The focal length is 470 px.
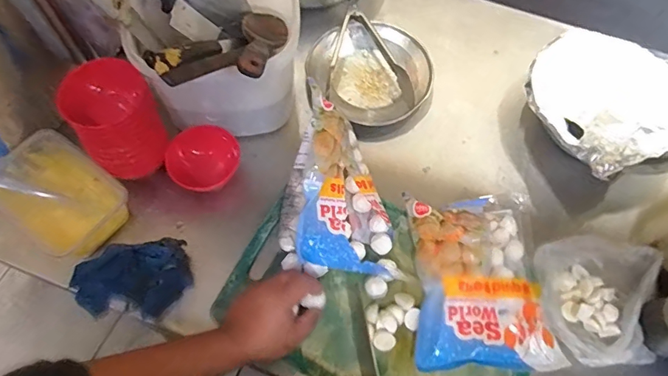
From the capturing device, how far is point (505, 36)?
0.852 metres

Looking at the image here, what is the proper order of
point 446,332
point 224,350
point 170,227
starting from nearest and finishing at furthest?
point 224,350 < point 446,332 < point 170,227

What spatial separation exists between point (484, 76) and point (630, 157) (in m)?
0.275

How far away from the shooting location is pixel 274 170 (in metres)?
0.718

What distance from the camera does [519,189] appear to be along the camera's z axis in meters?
0.706

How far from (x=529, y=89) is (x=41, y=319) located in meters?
1.484

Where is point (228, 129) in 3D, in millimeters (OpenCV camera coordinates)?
(-156, -87, 700)

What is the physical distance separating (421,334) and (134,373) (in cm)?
34.3

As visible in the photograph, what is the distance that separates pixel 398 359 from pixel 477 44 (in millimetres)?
561

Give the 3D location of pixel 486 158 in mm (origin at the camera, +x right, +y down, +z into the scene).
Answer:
(235, -46, 731)

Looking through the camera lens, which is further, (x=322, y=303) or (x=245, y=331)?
(x=322, y=303)

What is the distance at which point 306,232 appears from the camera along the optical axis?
59.1cm

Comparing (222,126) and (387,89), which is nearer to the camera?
(222,126)

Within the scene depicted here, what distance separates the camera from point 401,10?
878mm

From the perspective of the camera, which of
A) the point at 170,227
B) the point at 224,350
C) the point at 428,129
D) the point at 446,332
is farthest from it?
the point at 428,129

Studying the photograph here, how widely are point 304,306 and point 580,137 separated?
450 millimetres

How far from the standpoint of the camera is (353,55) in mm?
820

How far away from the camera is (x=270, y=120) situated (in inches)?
27.94

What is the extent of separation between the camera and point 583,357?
577 mm

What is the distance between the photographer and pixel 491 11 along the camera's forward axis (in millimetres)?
883

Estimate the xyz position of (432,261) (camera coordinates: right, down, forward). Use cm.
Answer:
(12.8, 9.5, 61.3)

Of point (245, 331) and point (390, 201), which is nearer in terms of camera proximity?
point (245, 331)

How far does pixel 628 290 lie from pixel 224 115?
605 millimetres
